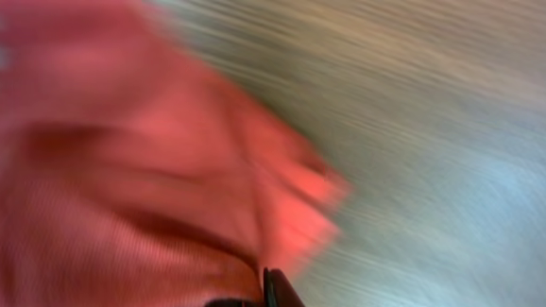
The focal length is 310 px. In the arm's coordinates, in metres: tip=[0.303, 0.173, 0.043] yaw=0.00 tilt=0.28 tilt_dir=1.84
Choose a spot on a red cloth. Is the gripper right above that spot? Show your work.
Red cloth: pixel (145, 192)
Spot straight below the gripper: (268, 225)
Gap right in the image ≈ -0.059 m
Gap up in the image ≈ 0.015 m
Image right, in the arm's axes = (cos(yaw), sin(yaw)) = (cos(0.00), sin(0.00)) = (1.000, 0.000)
Image up, in the arm's axes = (-sin(yaw), cos(yaw)) = (0.000, 1.000)
Move = gap right · image right + gap up · image up = -0.059 · (1.000, 0.000) + 0.015 · (0.000, 1.000) = (-0.059, 0.015) m
Target = tip + move = (0.303, 0.173) + (-0.059, 0.015) = (0.244, 0.188) m
Distance to move = √((-0.059)² + 0.015²) = 0.061 m
Lined up (within 0.02 m)? 0.061 ≥ 0.02, so no
